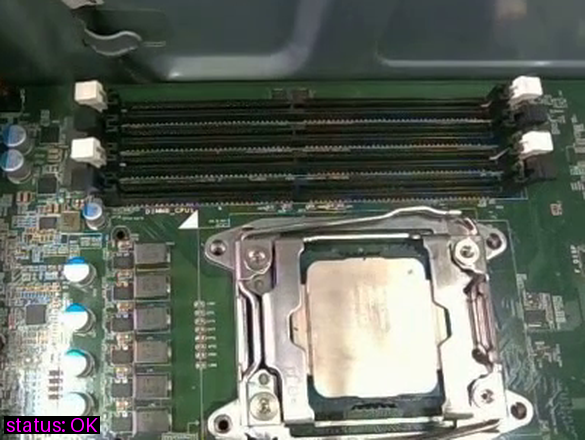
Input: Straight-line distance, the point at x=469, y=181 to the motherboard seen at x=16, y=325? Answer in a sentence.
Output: Measured point to point, the point at x=469, y=181 and the motherboard seen at x=16, y=325 are 16.0 cm apart.
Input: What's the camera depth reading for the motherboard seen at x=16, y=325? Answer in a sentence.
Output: The motherboard seen at x=16, y=325 has a depth from the camera of 17.8 cm.
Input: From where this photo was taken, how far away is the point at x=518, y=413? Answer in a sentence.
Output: From the lens, the point at x=518, y=413 is about 19.0 cm away.
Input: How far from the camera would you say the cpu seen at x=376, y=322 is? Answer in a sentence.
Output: Relative to the camera, the cpu seen at x=376, y=322 sits at a depth of 18.4 cm.
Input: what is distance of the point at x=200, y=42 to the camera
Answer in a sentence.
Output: The range from the camera to the point at x=200, y=42 is 19.9 cm.
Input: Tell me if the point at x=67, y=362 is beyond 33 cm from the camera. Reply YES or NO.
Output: NO
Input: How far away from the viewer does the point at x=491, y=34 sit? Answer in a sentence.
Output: The distance between the lens and the point at x=491, y=34 is 20.3 cm.
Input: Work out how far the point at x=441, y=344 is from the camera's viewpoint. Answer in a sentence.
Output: From the viewpoint of this photo, the point at x=441, y=344 is 18.6 cm away.
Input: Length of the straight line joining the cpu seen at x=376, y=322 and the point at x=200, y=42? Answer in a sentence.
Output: The real-world distance between the cpu seen at x=376, y=322 and the point at x=200, y=42 is approximately 11.1 cm.
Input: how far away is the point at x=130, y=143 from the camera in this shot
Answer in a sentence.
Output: In this image, the depth of the point at x=130, y=143 is roughly 19.5 cm.
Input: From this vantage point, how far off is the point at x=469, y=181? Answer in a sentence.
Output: The distance between the lens and the point at x=469, y=181 is 20.8 cm.
